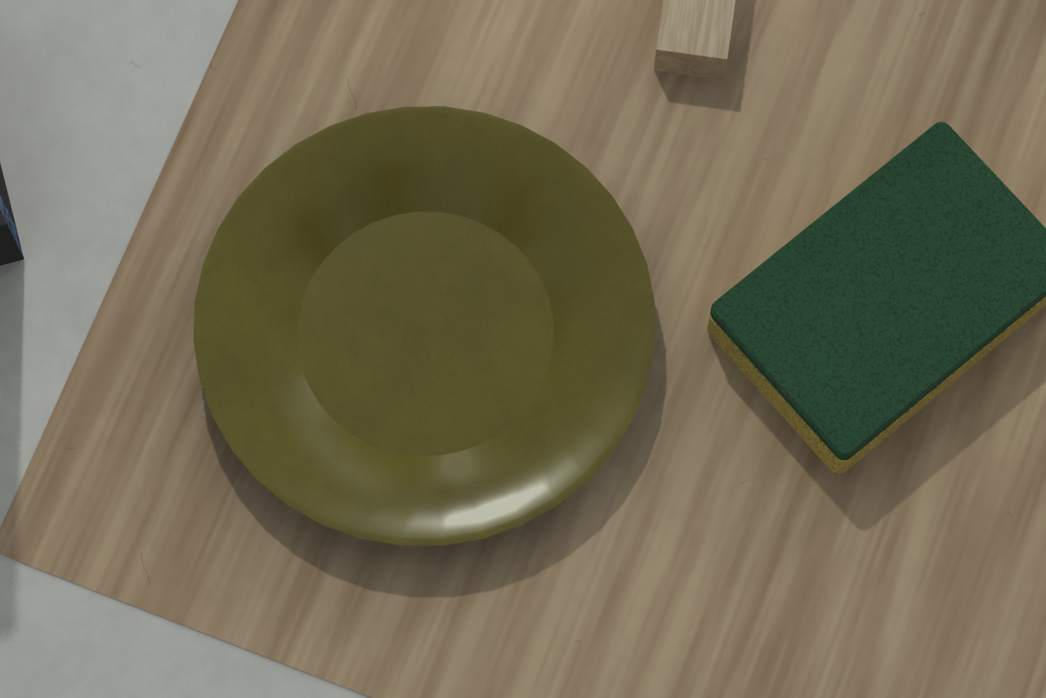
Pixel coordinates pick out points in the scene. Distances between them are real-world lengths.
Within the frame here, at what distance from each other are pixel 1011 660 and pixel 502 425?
18.8 centimetres

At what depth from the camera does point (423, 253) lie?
1061 millimetres

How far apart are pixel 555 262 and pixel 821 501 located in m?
0.123

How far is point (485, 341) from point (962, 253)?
165mm

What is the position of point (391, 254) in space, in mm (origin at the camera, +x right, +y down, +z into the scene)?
(-46, -33, 1061)

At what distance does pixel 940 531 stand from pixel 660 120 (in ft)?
0.576

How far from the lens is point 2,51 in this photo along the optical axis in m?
1.088

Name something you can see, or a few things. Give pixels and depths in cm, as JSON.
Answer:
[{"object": "plate", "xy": [424, 325], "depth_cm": 105.3}]

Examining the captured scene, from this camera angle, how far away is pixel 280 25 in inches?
42.94

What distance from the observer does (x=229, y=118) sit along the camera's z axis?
108.0 cm

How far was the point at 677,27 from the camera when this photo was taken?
1070mm

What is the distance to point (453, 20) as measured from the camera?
42.96 inches

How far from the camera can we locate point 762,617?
40.43 inches

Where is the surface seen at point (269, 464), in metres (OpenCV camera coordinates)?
(-0.085, 0.039, 1.027)

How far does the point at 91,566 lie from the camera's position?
103.2cm
